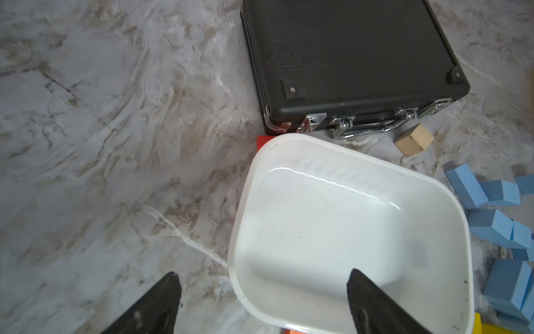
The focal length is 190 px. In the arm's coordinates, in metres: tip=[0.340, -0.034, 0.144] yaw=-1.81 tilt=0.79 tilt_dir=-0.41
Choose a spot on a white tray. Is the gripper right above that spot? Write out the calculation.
White tray: at (336, 211)
Where the gripper would land: (245, 254)
Gap right in the picture: about 0.119 m
Gap up in the picture: about 0.048 m
Picture right, in the arm's axes = (cos(yaw), sin(yaw)) = (cos(-1.81), sin(-1.81)) = (-0.237, -0.972)
Picture up, in the arm's axes = (-sin(yaw), cos(yaw)) = (0.972, -0.237)
Move = gap right * picture right + gap up * picture up = 0.119 * (-0.237, -0.972) + 0.048 * (0.972, -0.237) = (0.018, -0.127) m
Goal = tip + move = (0.340, -0.034) + (0.018, -0.127) = (0.358, -0.161) m
Length of the move = sqrt(0.018^2 + (-0.127)^2) = 0.128 m
Lined up (within 0.02 m)? 0.128 >= 0.02, so no
